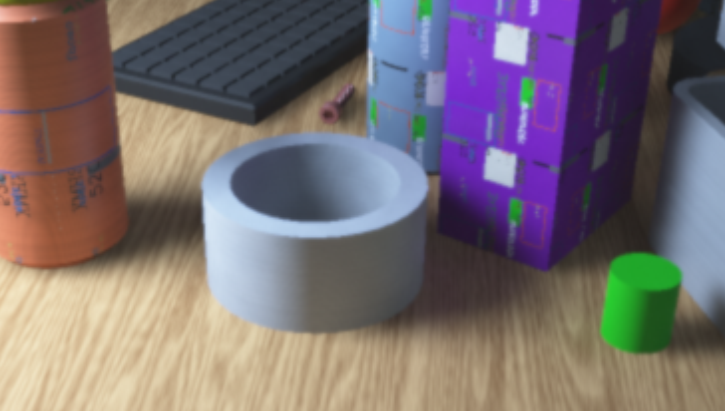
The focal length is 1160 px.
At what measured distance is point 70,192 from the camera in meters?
0.52

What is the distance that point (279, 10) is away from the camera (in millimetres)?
809

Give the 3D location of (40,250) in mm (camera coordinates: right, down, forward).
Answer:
(-149, 21, 529)

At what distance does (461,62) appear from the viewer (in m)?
0.53

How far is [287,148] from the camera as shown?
1.811ft

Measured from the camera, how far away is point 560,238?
21.54 inches

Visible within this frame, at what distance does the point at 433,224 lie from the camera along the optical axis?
585 millimetres

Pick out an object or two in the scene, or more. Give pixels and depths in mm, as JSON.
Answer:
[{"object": "keyboard", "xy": [255, 40], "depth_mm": 762}, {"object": "jar", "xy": [36, 94], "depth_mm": 494}]

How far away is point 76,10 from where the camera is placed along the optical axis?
48.9 cm

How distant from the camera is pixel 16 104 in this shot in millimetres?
494
